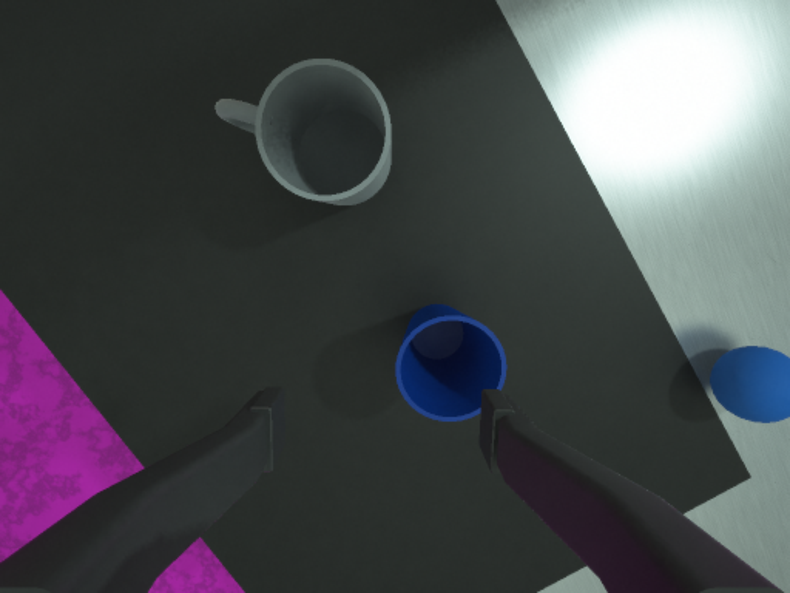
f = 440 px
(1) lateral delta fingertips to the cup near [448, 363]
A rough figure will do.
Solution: 5 cm to the right
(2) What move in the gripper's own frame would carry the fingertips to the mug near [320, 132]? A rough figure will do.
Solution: 5 cm to the left, 13 cm up, 20 cm forward
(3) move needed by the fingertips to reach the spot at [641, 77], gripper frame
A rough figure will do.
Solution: 19 cm to the right, 17 cm up, 20 cm forward
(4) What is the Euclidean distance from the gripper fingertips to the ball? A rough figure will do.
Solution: Around 30 cm
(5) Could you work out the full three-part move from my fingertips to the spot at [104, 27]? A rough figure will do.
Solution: 20 cm to the left, 20 cm up, 20 cm forward
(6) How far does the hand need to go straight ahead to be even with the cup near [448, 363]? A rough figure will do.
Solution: Around 19 cm
